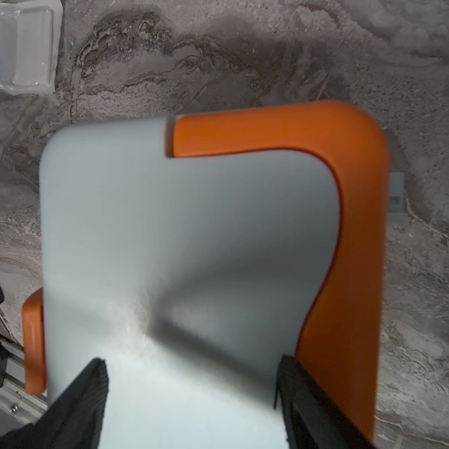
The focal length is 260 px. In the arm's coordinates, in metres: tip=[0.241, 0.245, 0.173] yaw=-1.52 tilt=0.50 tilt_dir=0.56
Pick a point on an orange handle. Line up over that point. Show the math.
Orange handle: at (350, 200)
Where the gripper would land: (203, 360)
Offset right in the image ≈ 0.050 m
Offset up in the image ≈ 0.060 m
Image right, in the arm's axes = (cos(yaw), sin(yaw)) = (cos(-1.52), sin(-1.52)) = (0.051, -0.999)
Image up, in the arm's axes = (-sin(yaw), cos(yaw)) = (0.999, 0.051)
Move = offset right × image right + offset up × image up = 0.050 × (0.051, -0.999) + 0.060 × (0.999, 0.051) = (0.062, -0.047) m
New position = tip + move = (0.241, 0.245) + (0.062, -0.047) = (0.303, 0.198) m
Distance to move = √(0.062² + (-0.047)²) = 0.078 m
Lined up to begin with (within 0.02 m)? 0.078 ≥ 0.02, so no
